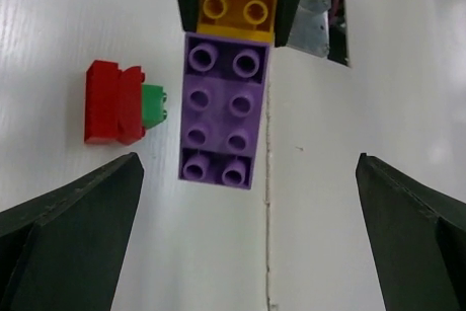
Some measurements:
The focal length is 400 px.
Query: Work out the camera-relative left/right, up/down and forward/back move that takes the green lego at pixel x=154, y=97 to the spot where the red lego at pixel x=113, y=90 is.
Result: 2.8 cm left; 0.5 cm up; 1.8 cm back
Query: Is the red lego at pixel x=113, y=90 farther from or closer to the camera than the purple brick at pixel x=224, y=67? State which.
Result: farther
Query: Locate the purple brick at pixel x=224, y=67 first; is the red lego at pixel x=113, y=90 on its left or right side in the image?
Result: left
